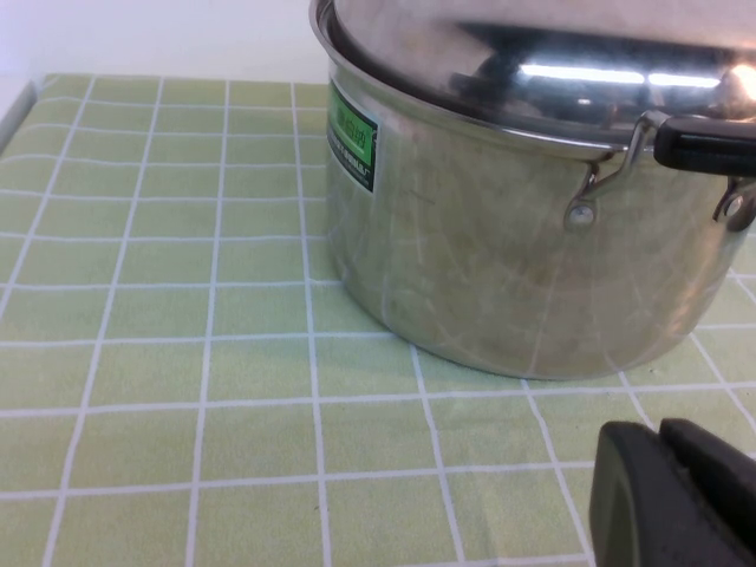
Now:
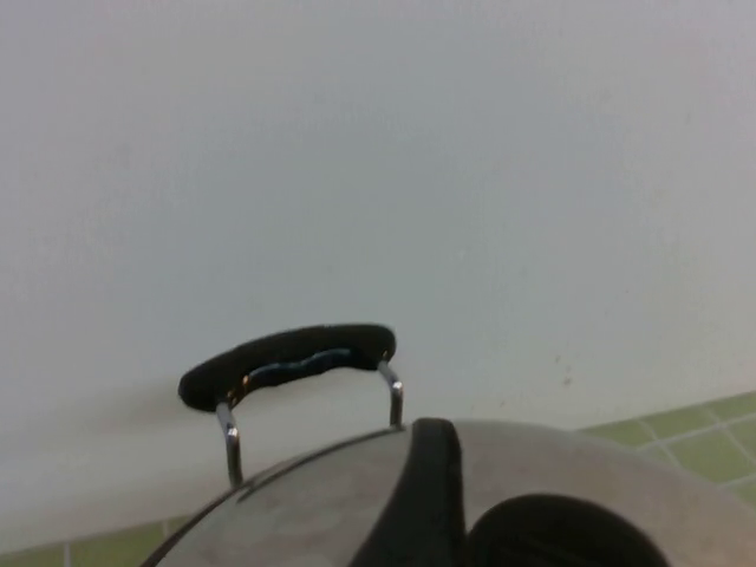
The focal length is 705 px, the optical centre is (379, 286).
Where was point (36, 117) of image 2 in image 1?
out of view
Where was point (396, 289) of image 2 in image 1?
out of view
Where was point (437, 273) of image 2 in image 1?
out of view
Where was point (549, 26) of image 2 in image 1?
out of view
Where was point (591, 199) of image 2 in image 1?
out of view
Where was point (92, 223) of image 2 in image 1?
out of view
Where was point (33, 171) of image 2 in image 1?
out of view
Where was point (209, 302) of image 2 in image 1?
out of view
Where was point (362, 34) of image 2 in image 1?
out of view
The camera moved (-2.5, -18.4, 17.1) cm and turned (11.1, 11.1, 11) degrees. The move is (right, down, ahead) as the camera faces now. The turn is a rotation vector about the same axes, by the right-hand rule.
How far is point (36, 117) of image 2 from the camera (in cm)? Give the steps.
Same point in image 1: out of view, so can't triangulate
Depth by eye ≈ 29.0 cm
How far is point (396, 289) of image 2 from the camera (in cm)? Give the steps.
Same point in image 1: out of view, so can't triangulate
Depth by eye ≈ 38.7 cm
